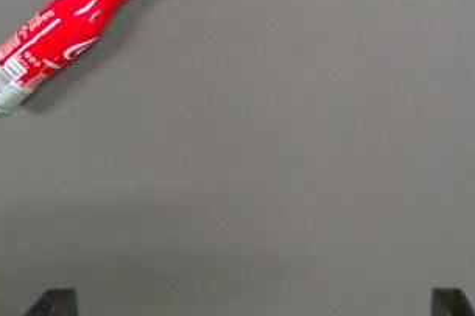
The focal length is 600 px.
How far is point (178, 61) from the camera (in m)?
0.593
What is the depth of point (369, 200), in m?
0.617
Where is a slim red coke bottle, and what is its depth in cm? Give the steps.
Position in the image: (66, 27)
Endpoints: (39, 11), (77, 57)
Apparent size = √((77 - 39)² + (57 - 11)²) = 60 px
True size ≈ 5.1 cm
Distance = focal length · true size / apparent size = 600 · 5.1 / 60 = 51.0 cm
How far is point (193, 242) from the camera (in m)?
0.616
